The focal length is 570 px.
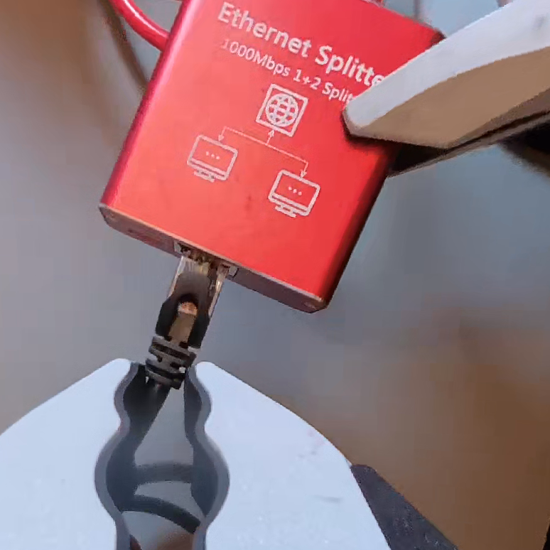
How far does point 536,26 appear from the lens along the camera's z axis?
0.416ft

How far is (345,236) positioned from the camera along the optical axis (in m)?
0.14

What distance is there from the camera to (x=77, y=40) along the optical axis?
0.22 metres

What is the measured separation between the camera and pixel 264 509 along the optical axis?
0.08 m

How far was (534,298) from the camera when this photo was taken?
0.970 feet

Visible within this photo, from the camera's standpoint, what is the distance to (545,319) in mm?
296
